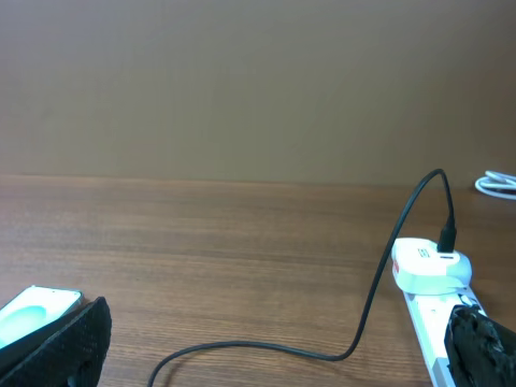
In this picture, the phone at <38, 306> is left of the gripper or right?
Left.
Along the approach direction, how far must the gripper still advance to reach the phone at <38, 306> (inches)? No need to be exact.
~8 in.
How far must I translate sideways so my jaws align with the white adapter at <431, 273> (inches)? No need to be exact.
Right: 6 in.
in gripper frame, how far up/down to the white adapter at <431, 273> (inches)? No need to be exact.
Down: 5 in.
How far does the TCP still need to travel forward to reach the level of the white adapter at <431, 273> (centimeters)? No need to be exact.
~20 cm.
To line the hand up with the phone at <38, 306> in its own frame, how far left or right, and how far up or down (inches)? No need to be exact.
Left: 9 in, down: 7 in.
